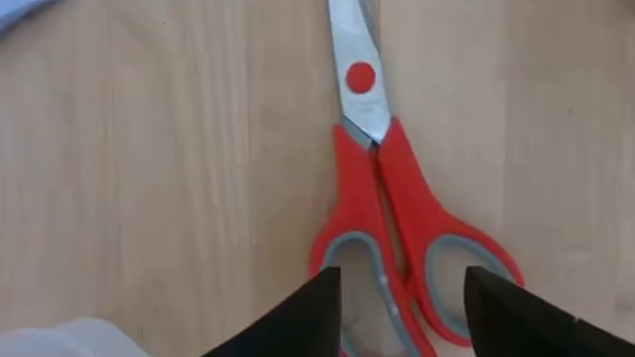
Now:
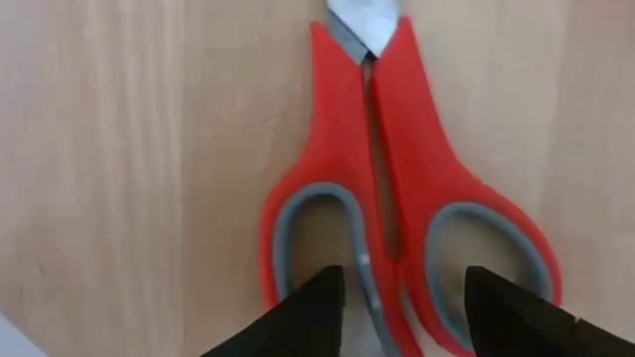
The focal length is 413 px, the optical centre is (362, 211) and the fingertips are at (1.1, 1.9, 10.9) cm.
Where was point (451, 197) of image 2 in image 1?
[439, 232]
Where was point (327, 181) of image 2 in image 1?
[353, 230]
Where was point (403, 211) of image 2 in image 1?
[407, 246]
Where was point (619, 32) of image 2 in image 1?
[542, 113]
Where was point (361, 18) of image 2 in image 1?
[366, 120]
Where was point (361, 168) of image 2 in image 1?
[375, 218]
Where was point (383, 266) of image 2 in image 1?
[397, 284]
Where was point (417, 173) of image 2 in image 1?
[413, 220]
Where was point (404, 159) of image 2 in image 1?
[404, 212]
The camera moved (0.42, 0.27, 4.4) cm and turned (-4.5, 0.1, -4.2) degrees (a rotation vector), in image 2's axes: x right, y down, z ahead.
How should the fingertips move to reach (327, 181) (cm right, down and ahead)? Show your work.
Same point in image 1: (353, 230)
Lens distortion: small
Corrected for the turn = (353, 230) rotated by (4.5, -0.1, 4.2) degrees = (352, 197)
Shift in x = 352 - 327 = 25 px
Pixels from centre = 352 - 362 = -10 px
Depth = (focal length · move right - pixels from centre · move ahead) / shift = (413 · 0.42 - (-10) · 4.4) / 25 = (173.46 - (-44)) / 25 = 217.46 / 25 = 8.7 cm
Right of the camera = (x - centre x) · depth / focal length = (327 - 362) · 8.7 / 413 = -0.7 cm
Down from the camera = (y - centre y) · depth / focal length = (181 - 211) · 8.7 / 413 = -0.6 cm
From the fingertips = (right, down, depth) - fingertips = (-0.7, -0.6, 8.7) - (1.1, 1.9, 10.9) = (-1.8, -2.5, -2.2) cm
Would closing now pinch that exact spot? no
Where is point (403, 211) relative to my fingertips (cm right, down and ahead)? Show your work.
Same point in image 1: (407, 246)
Lens distortion: small
Corrected for the turn = (407, 246) rotated by (4.5, -0.1, 4.2) degrees = (405, 217)
Shift in y = 217 - 211 = 6 px, too small to triangulate
Depth ≈ 9.8 cm
Right of the camera = (x - centre x) · depth / focal length = (403 - 362) · 9.8 / 413 = 1.0 cm
Down from the camera = (y - centre y) · depth / focal length = (211 - 211) · 9.8 / 413 = 0.0 cm
From the fingertips = (right, down, depth) - fingertips = (1.0, 0.0, 9.8) - (1.1, 1.9, 10.9) = (-0.1, -1.9, -1.1) cm
Would closing now pinch that exact spot? no
